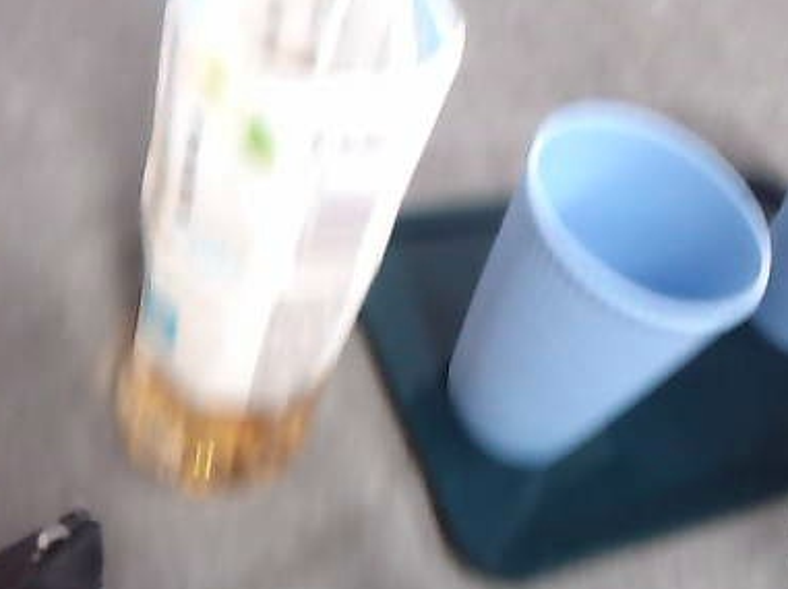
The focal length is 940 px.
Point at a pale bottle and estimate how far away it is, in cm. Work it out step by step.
Pixel: (294, 162)
Edge pixels: (153, 127), (415, 161)
Apparent size = sqrt((415 - 153)**2 + (161 - 127)**2) = 264 px
Actual size ~ 6.1 cm
Distance from the camera = focal length * actual size / apparent size = 940 * 6.1 / 264 = 21.7 cm
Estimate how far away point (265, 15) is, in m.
0.189
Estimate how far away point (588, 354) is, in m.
0.296
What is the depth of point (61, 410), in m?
0.319
